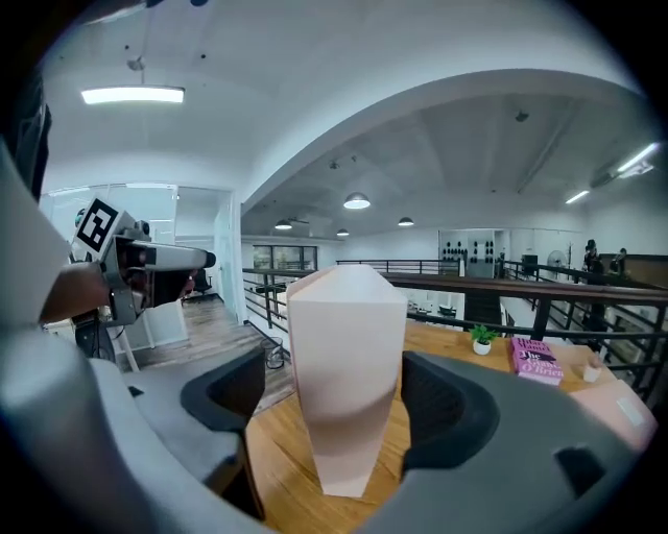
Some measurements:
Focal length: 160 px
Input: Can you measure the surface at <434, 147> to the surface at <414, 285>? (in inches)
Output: Close to 149.6 in.
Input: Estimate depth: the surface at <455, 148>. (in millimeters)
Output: The surface at <455, 148> sits about 2434 mm away.
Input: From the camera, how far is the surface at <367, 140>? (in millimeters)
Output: Around 2584 mm.
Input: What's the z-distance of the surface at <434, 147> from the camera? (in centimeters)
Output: Its depth is about 257.0 cm.
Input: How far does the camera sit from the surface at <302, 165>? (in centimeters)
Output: Its depth is about 152.0 cm.
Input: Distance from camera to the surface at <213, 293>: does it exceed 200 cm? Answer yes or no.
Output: Yes
